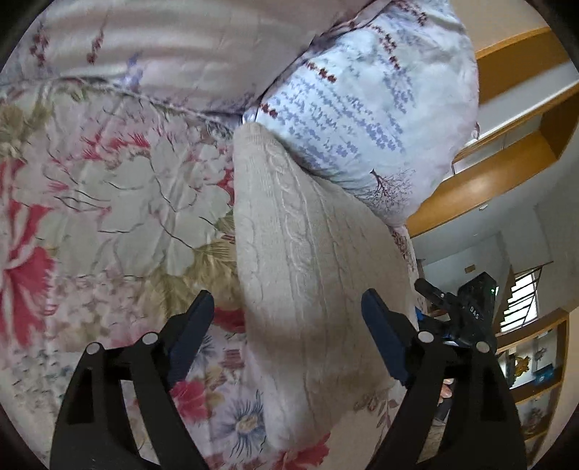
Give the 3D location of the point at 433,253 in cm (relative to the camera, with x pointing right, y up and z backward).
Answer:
(236.3, -28.0, -307.1)

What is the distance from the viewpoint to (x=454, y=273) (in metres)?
3.320

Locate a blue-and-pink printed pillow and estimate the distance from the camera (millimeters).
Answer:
(369, 101), 197 millimeters

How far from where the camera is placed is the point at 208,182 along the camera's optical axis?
15.9 centimetres

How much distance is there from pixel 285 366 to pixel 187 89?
0.702 ft

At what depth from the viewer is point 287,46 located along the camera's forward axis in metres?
0.150

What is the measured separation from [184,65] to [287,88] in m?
0.105

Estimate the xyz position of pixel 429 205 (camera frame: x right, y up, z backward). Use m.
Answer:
(1.038, 0.228, -1.397)

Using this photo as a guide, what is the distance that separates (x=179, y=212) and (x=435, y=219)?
167.7 cm

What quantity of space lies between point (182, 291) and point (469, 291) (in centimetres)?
37.7

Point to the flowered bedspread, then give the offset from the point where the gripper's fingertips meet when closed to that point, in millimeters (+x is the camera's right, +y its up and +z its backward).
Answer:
[108, 202], offset (-105, 54, 33)

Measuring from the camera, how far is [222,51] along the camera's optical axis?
0.399ft

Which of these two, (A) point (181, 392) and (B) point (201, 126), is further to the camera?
(B) point (201, 126)

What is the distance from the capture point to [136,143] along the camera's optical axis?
0.400 feet

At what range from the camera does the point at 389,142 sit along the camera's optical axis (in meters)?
0.239

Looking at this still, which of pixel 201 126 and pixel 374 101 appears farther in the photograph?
pixel 374 101

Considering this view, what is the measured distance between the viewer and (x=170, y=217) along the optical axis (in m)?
0.126

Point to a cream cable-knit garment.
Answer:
(307, 260)

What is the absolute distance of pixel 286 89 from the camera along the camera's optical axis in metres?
0.187

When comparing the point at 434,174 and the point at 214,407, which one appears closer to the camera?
the point at 214,407
